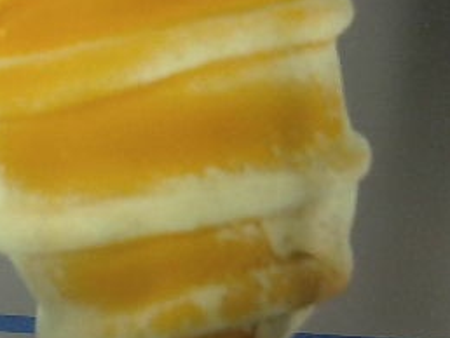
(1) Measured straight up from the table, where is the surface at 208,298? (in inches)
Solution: approx. 12.6 inches
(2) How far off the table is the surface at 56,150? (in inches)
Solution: approx. 12.4 inches
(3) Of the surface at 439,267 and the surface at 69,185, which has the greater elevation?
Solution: the surface at 69,185
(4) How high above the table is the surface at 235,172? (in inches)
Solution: approx. 12.5 inches
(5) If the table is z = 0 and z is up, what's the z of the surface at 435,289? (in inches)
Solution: approx. 0.0 inches
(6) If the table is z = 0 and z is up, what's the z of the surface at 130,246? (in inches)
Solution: approx. 12.5 inches
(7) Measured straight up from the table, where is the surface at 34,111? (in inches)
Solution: approx. 12.4 inches
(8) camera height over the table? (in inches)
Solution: approx. 17.3 inches
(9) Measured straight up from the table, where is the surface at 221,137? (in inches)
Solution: approx. 12.4 inches
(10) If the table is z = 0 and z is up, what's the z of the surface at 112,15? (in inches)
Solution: approx. 12.2 inches
